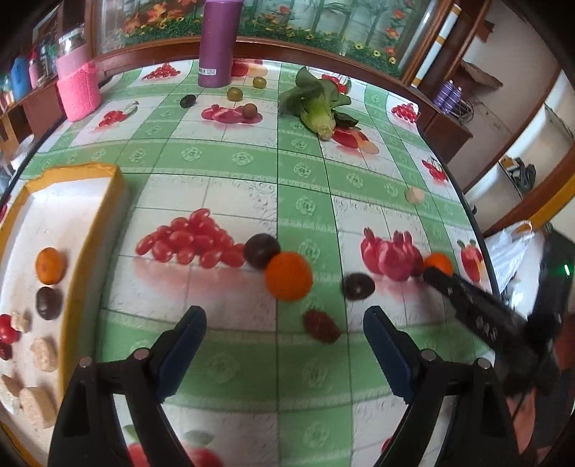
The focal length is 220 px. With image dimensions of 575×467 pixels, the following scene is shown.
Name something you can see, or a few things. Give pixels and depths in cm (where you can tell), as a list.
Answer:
- purple bottle [216, 43]
- red date [321, 326]: 14.8 cm
- yellow-rimmed tray [94, 230]: 11.2 cm
- pink jar [78, 90]

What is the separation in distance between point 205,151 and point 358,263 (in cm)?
19.9

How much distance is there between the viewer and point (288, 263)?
145 mm

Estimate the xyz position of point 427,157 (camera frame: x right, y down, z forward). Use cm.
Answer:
(29.2, -18.3, 35.4)

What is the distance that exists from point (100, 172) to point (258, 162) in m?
0.16

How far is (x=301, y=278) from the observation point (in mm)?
144

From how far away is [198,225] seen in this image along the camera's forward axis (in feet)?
0.57

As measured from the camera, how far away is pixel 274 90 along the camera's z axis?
33.7 cm

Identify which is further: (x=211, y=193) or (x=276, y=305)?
(x=211, y=193)

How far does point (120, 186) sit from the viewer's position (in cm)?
14.0

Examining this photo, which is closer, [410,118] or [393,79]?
[410,118]

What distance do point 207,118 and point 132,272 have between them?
0.22 meters

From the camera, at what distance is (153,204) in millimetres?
174

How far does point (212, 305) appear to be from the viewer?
0.489 ft

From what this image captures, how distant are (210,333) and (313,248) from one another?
0.11 meters

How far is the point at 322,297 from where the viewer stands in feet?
0.56

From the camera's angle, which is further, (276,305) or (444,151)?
(444,151)

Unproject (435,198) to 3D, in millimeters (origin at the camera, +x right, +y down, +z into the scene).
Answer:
(245, -79, 290)
